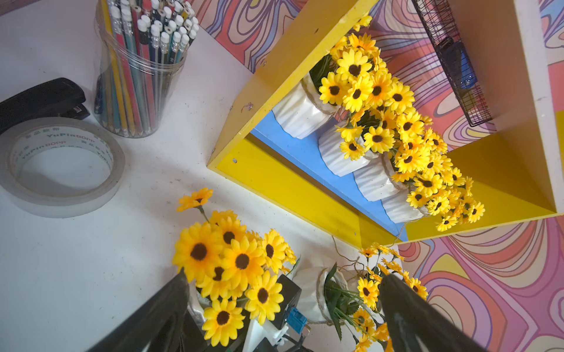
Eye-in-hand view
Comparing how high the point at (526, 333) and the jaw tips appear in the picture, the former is lower.
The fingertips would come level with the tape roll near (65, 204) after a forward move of 10.5 centimeters.
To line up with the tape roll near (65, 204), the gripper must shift left.
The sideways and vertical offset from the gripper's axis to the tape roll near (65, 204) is 22.4 centimeters left and 3.1 centimeters down.
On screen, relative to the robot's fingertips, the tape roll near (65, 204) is higher.
